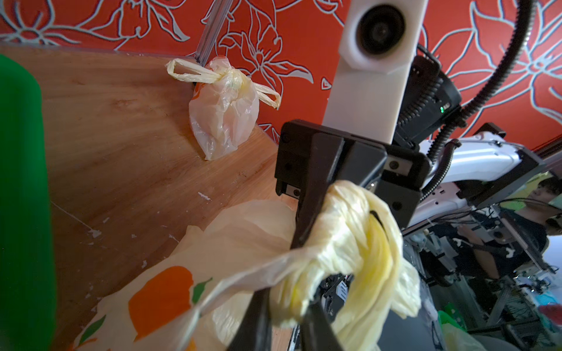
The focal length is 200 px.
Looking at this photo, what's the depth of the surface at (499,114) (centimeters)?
54

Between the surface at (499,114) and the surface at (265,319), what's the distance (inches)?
31

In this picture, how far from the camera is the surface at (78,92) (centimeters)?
38

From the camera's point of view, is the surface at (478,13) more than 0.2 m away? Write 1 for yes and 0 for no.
1

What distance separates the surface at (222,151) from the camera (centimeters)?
48

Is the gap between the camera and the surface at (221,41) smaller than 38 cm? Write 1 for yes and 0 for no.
0

